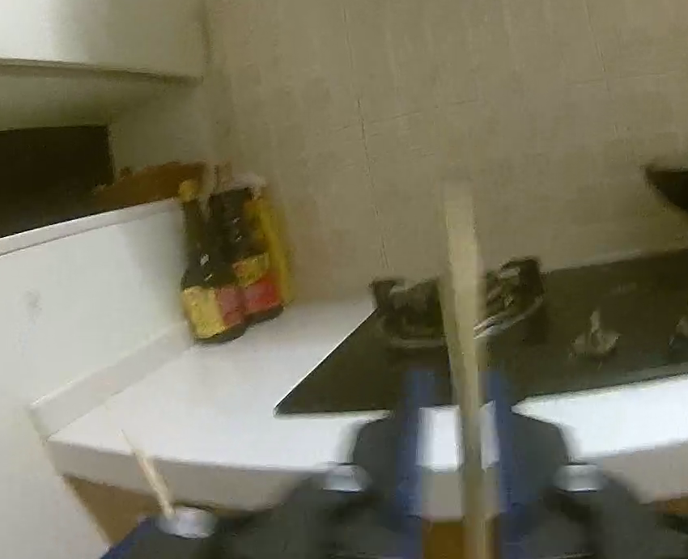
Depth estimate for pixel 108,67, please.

I'd estimate 0.750m.

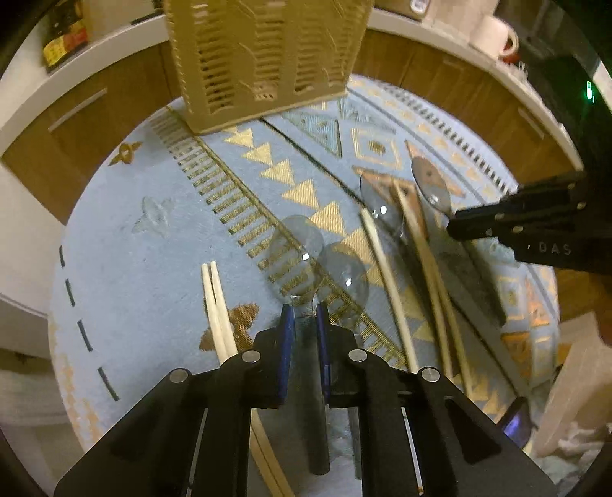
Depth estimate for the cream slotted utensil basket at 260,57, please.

I'd estimate 0.141m.

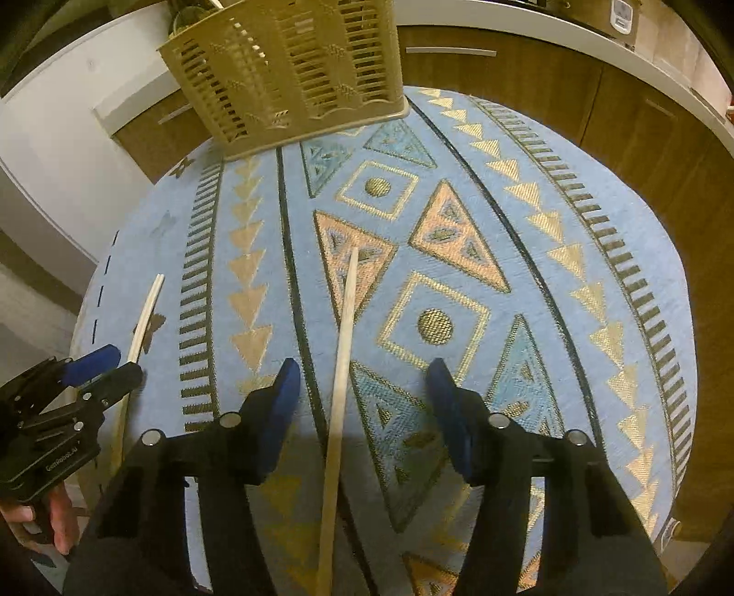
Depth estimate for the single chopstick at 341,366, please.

I'd estimate 0.135m.

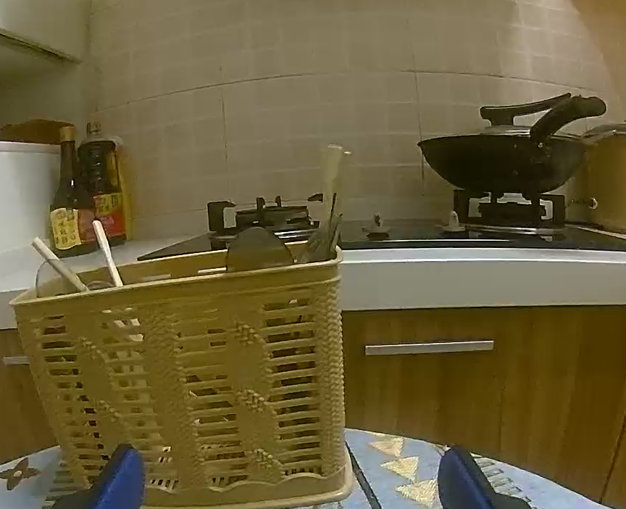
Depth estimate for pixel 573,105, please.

I'd estimate 0.441m.

